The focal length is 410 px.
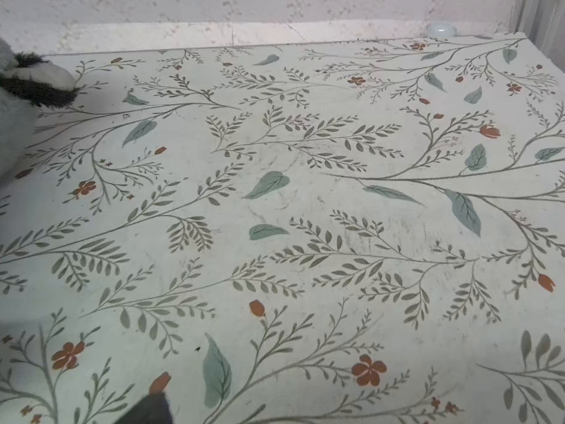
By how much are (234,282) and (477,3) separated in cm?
41.6

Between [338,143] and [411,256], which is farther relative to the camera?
[338,143]

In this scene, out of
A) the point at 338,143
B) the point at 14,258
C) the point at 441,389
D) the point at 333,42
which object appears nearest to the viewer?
the point at 441,389

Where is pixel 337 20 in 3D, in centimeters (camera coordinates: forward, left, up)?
(45.4, -6.5, 20.6)

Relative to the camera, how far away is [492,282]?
0.675 ft

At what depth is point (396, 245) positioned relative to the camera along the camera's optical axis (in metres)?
0.23

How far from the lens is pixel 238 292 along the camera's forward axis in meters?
0.23

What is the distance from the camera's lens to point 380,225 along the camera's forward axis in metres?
0.24

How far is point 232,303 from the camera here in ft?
0.73

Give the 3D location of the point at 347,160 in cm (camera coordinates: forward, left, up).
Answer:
(28.7, -4.9, 3.5)

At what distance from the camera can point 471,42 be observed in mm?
394

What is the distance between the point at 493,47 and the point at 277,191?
0.29 m

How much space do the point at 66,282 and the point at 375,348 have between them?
0.17m

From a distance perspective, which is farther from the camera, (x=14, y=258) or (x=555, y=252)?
(x=14, y=258)

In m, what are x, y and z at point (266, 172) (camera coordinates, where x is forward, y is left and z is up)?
(0.289, 0.008, 0.026)

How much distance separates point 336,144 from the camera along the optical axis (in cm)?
30.2

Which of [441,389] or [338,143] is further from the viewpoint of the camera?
[338,143]

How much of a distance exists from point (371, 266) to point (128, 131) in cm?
21.6

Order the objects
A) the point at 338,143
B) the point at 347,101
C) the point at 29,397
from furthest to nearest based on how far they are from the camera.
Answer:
the point at 347,101 > the point at 338,143 > the point at 29,397

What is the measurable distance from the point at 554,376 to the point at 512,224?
0.295ft

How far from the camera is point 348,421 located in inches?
6.88

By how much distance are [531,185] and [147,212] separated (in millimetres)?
252

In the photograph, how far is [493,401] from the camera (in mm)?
168
